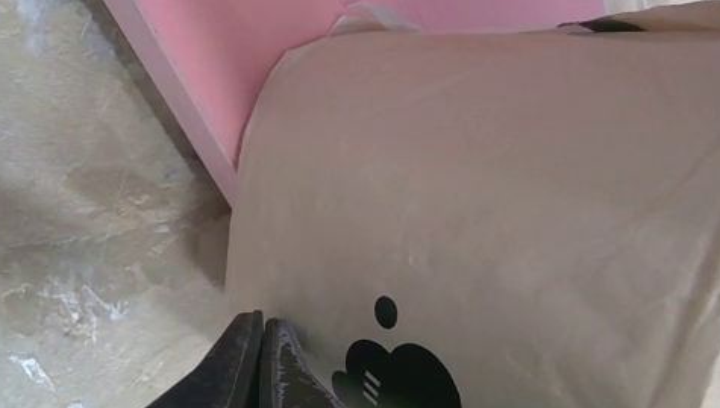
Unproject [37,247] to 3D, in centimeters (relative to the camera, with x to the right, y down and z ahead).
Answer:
(-8.3, 1.1, 16.0)

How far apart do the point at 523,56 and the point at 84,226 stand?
0.385 ft

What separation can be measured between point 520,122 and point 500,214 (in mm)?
17

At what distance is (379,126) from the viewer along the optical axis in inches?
5.09

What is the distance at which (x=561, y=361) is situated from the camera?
0.093 m

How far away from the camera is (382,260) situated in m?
0.119

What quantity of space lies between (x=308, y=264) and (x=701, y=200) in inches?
2.89

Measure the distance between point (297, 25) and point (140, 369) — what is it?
0.355ft

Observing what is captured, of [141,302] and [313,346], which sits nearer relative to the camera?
[313,346]

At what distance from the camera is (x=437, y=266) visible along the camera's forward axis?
110mm

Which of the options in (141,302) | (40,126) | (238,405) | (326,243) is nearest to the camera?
(238,405)

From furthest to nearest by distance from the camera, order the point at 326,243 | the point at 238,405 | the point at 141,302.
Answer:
the point at 141,302 → the point at 326,243 → the point at 238,405

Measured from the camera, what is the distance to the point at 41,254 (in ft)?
0.528

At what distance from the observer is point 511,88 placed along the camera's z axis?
11.6 cm

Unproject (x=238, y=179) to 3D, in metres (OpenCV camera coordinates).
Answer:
(-0.031, -0.006, 0.162)

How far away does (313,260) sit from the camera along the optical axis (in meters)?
0.135

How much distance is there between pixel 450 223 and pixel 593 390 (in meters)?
0.034

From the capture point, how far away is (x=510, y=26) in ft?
0.766

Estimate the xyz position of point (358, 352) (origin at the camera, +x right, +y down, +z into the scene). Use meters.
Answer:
(-0.001, 0.029, 0.126)

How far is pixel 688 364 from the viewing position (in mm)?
83

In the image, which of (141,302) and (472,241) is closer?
(472,241)

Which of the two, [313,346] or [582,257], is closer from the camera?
[582,257]
